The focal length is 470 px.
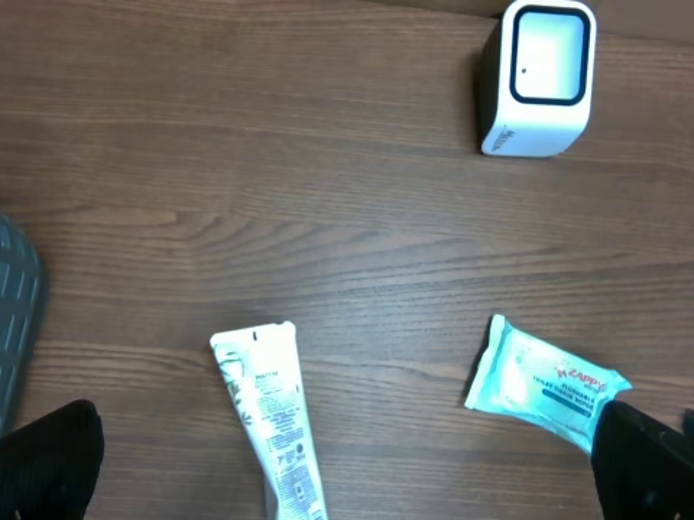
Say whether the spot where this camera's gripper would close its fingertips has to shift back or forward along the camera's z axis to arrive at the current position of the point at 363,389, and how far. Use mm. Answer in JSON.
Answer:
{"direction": "forward", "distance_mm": 319}

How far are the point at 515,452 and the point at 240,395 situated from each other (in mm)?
248

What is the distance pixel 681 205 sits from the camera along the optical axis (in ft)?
1.62

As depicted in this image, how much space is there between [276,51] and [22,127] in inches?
10.03

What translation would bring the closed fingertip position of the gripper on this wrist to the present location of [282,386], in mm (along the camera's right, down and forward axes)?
(-51, 70, 288)

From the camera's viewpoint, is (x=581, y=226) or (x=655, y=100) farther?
(x=655, y=100)

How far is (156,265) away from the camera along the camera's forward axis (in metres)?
0.42

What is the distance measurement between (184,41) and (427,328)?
374 mm

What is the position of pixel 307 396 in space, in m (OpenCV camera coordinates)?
(-0.035, 0.119, 0.408)

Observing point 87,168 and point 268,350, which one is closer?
point 268,350

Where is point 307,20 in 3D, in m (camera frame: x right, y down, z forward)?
(-0.042, -0.252, 0.493)

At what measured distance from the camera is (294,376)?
1.297 ft

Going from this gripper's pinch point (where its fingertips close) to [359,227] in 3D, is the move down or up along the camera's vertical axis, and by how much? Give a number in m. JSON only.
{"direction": "up", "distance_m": 0.065}

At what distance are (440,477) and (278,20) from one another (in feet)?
1.55

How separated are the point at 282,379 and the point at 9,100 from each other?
37.1 centimetres

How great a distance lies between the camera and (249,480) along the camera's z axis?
0.39m

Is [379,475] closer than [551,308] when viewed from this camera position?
Yes

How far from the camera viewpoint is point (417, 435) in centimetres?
41.0

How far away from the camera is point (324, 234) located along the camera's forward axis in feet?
1.45

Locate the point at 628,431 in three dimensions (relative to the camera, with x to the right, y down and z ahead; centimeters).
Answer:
(4.8, 3.0, 8.1)

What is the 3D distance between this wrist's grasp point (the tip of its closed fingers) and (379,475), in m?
0.34

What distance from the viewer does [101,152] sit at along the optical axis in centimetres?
43.7

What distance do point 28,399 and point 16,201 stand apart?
17.6 centimetres

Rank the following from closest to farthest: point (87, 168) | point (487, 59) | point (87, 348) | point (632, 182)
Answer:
1. point (87, 348)
2. point (87, 168)
3. point (487, 59)
4. point (632, 182)

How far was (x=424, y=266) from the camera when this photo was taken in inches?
17.58

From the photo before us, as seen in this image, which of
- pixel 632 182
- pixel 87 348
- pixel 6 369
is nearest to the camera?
pixel 6 369

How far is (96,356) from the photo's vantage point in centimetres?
39.6
